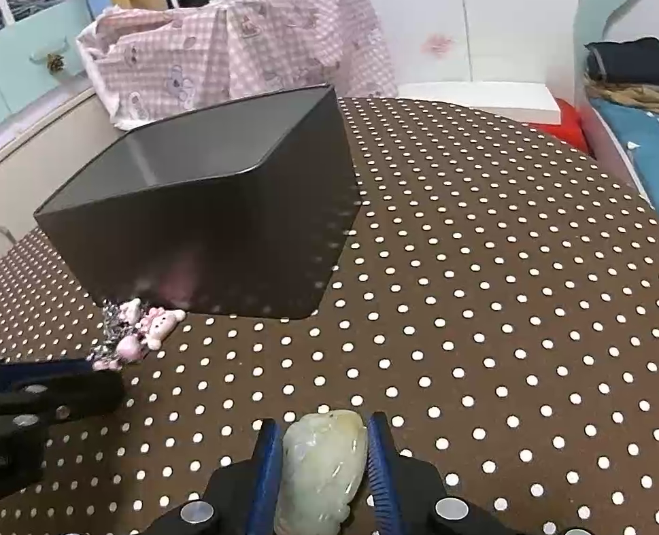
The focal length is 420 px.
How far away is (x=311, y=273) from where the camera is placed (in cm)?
16.9

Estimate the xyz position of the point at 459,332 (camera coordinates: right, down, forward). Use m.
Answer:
(0.048, 0.023, 0.150)

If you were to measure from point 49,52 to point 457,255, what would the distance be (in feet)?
3.97

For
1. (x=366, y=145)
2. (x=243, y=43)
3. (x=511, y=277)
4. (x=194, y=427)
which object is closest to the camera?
(x=194, y=427)

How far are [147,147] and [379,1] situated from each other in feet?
4.64

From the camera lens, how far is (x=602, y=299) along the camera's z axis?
0.14 metres

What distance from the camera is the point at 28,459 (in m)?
0.08

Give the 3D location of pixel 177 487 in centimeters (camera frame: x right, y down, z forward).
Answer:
(-5.3, 7.5, 12.4)

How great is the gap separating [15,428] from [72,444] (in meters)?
0.08

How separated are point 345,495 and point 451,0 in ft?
5.03

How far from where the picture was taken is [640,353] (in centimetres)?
12.1

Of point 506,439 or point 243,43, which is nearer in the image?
point 506,439

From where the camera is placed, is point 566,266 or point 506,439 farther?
point 566,266

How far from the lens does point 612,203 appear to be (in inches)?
7.41

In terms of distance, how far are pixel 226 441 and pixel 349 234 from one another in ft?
0.39

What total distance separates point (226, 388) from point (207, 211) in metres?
0.07

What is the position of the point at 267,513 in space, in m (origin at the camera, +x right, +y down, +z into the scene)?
(-0.014, 0.054, 0.081)

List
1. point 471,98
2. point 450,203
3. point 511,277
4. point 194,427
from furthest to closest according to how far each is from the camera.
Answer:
1. point 471,98
2. point 450,203
3. point 511,277
4. point 194,427

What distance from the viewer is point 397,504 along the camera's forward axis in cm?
7.5

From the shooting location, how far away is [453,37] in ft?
4.23

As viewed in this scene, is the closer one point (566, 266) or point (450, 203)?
point (566, 266)

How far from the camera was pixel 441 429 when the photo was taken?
0.399ft

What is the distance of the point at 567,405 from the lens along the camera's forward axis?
0.380ft
